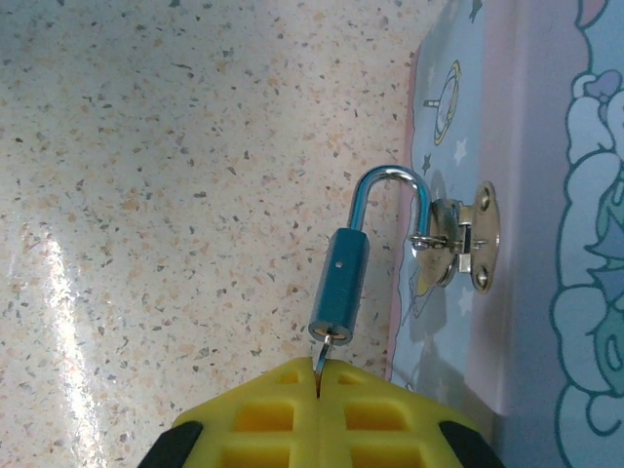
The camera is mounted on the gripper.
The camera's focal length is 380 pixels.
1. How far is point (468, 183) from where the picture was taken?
Approx. 0.080 m.
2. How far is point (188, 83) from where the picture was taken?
Approx. 0.139 m.
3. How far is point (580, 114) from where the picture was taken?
Approx. 0.063 m.
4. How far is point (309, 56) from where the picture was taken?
Approx. 0.144 m.
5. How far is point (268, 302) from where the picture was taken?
Approx. 0.136 m.
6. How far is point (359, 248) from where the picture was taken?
Approx. 0.092 m.
